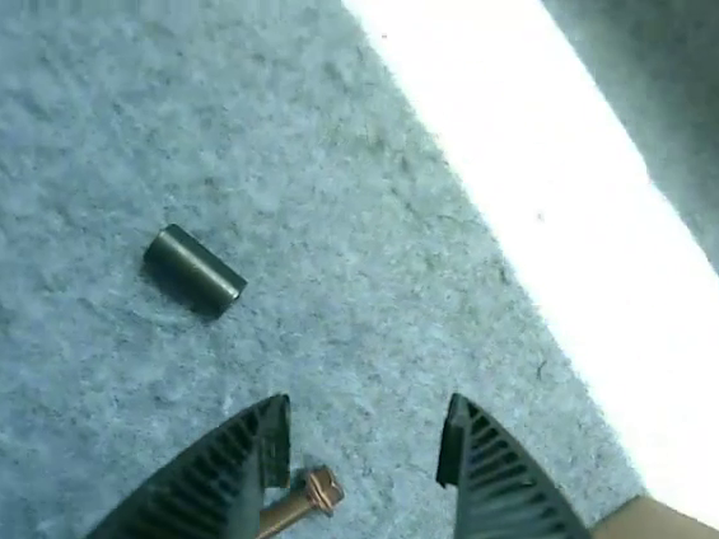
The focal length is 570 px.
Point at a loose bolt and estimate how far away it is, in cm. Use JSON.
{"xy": [302, 500], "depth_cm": 21.6}
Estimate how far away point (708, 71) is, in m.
0.261
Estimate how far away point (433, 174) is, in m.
0.236
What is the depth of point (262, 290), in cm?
22.2
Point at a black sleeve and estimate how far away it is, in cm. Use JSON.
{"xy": [195, 270], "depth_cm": 20.3}
